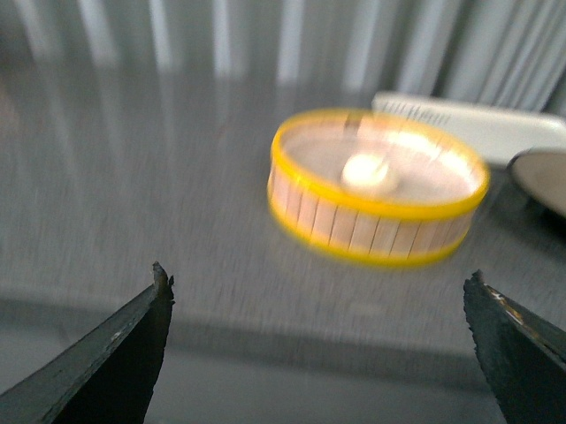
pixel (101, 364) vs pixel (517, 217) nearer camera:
pixel (101, 364)
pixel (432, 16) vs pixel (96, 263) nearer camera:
pixel (96, 263)
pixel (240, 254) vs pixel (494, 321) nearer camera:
pixel (494, 321)
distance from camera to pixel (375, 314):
10.3 inches
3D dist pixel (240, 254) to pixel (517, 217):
12.0 inches
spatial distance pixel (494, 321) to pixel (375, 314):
7.2 inches
